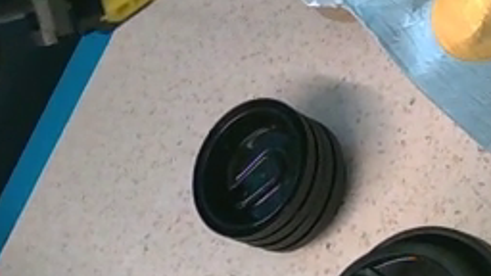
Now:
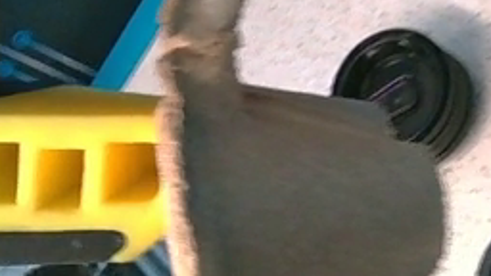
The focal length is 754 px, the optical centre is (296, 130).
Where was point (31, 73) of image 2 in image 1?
out of view
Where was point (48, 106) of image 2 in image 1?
moved
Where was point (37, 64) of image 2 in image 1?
out of view
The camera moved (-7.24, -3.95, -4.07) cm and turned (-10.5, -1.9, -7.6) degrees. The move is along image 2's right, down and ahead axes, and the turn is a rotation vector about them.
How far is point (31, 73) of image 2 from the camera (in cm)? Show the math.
In image 1: out of view, so can't triangulate
Depth ≈ 80.6 cm
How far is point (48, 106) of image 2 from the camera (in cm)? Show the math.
In image 1: it moved, so can't triangulate
Depth ≈ 13.4 cm
